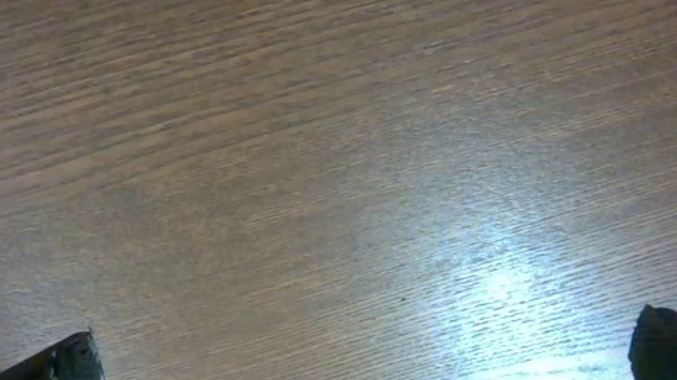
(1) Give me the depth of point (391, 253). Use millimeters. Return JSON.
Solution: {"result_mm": 212}
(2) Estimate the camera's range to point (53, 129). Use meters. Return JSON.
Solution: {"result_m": 0.178}
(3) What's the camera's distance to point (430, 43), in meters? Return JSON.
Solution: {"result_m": 0.187}
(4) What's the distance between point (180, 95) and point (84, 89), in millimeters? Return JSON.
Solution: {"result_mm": 35}
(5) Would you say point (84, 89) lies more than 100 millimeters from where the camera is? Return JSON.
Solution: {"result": true}
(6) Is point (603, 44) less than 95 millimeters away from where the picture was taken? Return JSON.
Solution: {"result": false}
